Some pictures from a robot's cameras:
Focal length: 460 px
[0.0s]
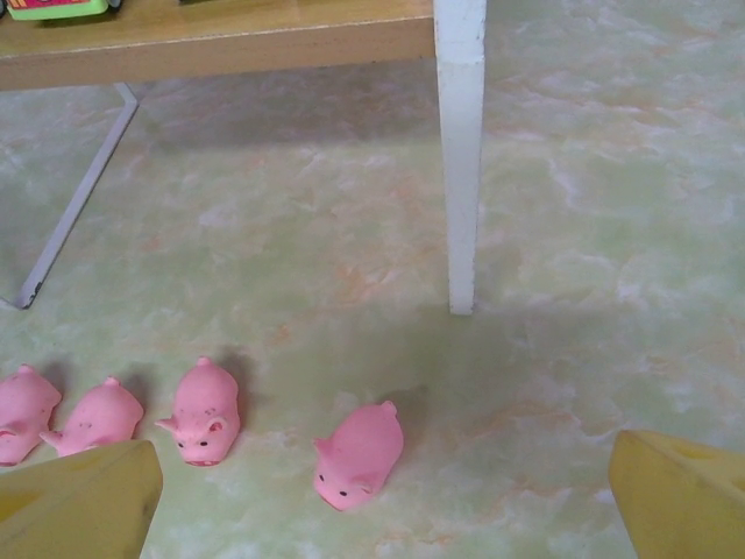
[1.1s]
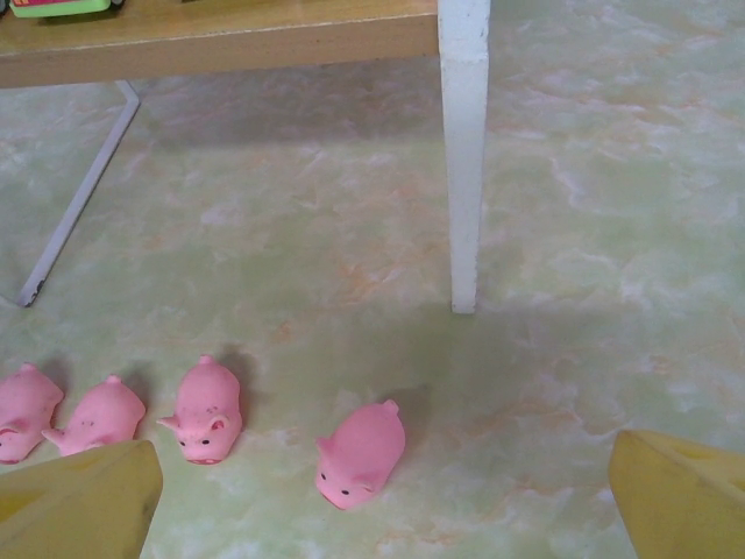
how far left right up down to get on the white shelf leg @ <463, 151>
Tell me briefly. Slide 25 mm to the right and 49 mm up.
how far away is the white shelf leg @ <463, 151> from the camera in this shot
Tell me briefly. It's about 140 mm away.
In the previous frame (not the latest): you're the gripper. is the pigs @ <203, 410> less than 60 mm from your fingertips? No.
